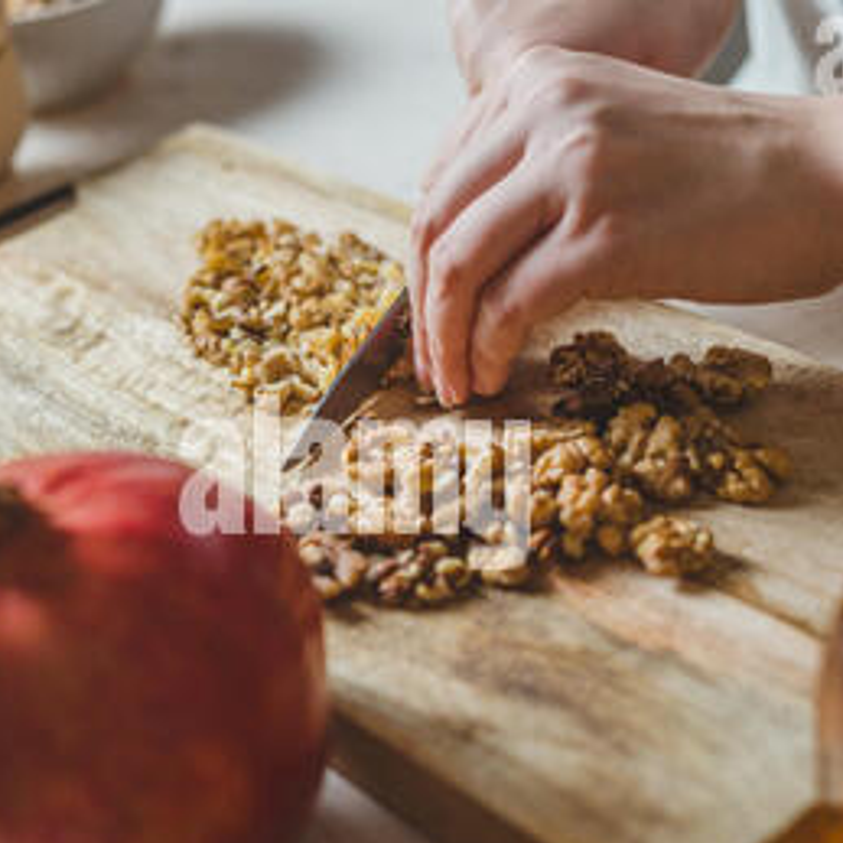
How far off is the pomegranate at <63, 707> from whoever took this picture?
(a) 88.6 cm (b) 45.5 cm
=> (b)
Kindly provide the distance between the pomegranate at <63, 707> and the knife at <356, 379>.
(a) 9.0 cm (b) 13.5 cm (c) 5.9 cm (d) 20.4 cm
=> (d)
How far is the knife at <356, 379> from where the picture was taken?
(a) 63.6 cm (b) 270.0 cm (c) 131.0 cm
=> (a)
